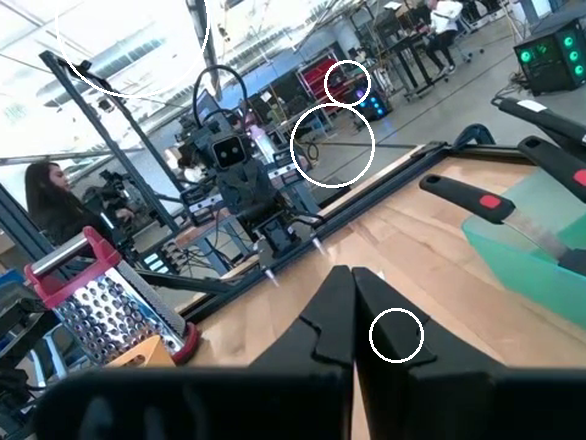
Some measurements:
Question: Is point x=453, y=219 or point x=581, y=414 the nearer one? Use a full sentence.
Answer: Of point x=453, y=219 and point x=581, y=414, the one in front from the camera's view is point x=581, y=414.

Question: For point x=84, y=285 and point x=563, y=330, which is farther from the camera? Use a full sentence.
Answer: Given point x=84, y=285 and point x=563, y=330, the farther one from the lens is point x=84, y=285.

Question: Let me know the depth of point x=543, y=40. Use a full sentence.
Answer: Point x=543, y=40 is at a depth of 317.8 cm.

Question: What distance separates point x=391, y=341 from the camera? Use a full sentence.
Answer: Point x=391, y=341 sits 6.7 cm from the camera.

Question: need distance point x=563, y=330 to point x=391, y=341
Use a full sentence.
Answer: The straight-line distance between point x=563, y=330 and point x=391, y=341 is 29.5 cm.

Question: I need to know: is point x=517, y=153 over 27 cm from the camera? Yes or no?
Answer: Yes.

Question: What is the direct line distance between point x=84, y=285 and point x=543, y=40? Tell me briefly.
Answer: Straight-line distance, point x=84, y=285 to point x=543, y=40: 388.7 cm.

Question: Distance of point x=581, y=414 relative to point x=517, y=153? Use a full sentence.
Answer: Between point x=517, y=153 and point x=581, y=414, the distance is 61.9 cm.

